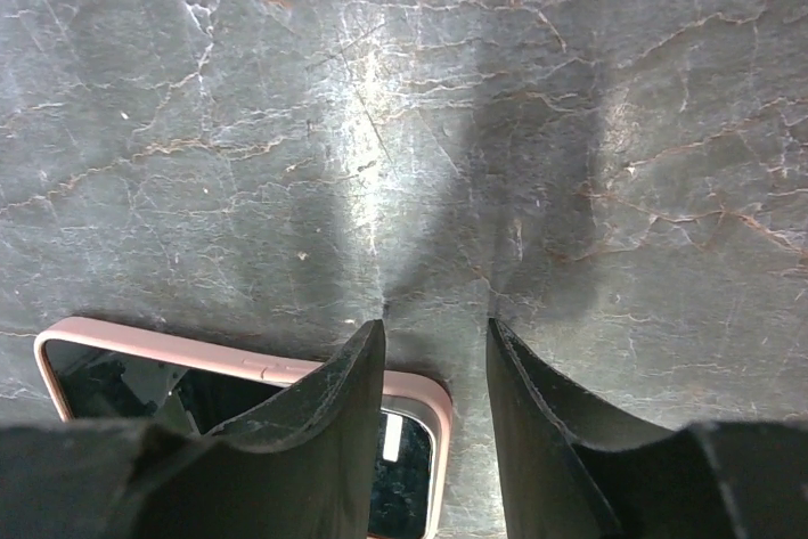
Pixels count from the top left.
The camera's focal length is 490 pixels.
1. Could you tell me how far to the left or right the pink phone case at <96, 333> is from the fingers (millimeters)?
left: 120 mm
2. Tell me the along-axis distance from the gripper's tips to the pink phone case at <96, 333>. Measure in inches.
approximately 0.5 in
